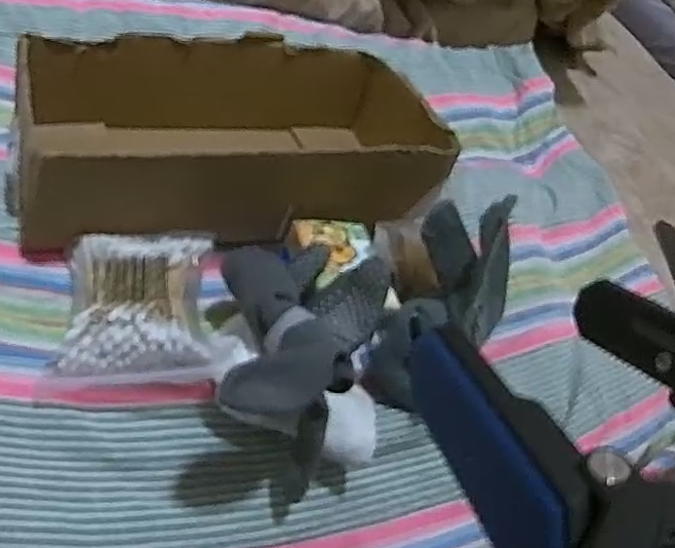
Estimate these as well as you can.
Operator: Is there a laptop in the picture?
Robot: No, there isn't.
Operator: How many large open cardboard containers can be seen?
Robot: One
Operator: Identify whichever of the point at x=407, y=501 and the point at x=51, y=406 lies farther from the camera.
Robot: the point at x=407, y=501
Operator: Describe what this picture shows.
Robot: An open cardboard box sits on a striped cloth, with a clear bag of cotton swabs, grey gloves-like items and a small colourful box in front of it, and a gripper at the lower right.
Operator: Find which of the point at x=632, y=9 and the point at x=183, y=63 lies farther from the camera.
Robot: the point at x=632, y=9
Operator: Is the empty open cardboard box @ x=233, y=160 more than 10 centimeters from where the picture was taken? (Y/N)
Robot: Y
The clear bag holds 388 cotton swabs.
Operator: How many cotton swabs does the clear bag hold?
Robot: 388 cotton swabs
